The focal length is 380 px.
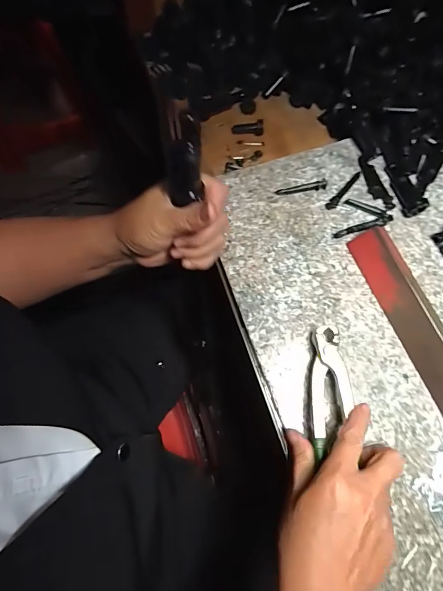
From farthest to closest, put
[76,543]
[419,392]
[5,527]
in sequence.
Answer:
[419,392] > [76,543] > [5,527]

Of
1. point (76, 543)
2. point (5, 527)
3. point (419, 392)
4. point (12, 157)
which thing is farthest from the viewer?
point (12, 157)

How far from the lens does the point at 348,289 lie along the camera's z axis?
15.70 inches

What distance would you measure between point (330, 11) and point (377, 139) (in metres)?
0.166

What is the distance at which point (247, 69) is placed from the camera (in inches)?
19.49

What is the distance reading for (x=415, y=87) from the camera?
436 mm

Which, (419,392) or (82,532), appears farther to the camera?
(419,392)

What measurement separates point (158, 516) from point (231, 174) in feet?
1.218

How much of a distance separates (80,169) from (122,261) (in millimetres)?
1263

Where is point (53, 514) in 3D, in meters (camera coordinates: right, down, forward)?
(-0.107, 0.139, 0.239)

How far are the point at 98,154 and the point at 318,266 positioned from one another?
122.7cm

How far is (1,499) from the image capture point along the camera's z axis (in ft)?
0.723

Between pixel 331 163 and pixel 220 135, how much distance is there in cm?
14.7

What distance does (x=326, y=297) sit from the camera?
39.4cm

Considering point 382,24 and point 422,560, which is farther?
point 382,24

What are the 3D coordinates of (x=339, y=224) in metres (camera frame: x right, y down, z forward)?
(0.132, -0.079, 0.421)

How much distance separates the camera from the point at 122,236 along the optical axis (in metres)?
0.315

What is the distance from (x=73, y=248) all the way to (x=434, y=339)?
1.147ft

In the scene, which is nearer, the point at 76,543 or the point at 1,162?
the point at 76,543

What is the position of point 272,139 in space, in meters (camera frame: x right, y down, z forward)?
(0.065, -0.200, 0.481)

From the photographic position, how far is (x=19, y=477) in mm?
240

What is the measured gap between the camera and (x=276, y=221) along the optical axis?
0.420 m

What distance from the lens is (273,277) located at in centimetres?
39.9
